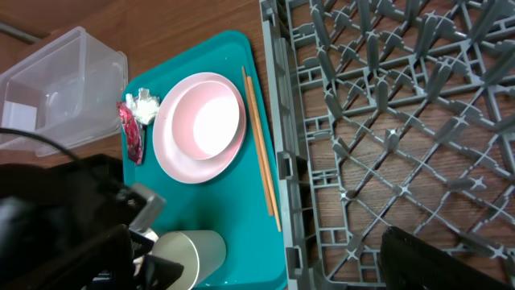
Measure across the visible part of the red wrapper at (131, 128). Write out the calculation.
True size ≈ 11.3 cm
Edge pixels: (126, 106), (140, 163)
Size in pixels = √((140 - 126)² + (163 - 106)²) = 59 px
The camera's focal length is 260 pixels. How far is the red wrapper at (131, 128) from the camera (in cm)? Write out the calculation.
Distance = focal length × true size / size in pixels = 260 × 11.3 / 59 = 49.8 cm
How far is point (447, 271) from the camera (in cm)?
6.3
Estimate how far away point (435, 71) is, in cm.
24.2
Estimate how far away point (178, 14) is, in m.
0.531
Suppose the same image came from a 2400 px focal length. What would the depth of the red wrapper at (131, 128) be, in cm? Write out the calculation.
Distance = focal length × true size / size in pixels = 2400 × 11.3 / 59 = 459.7 cm
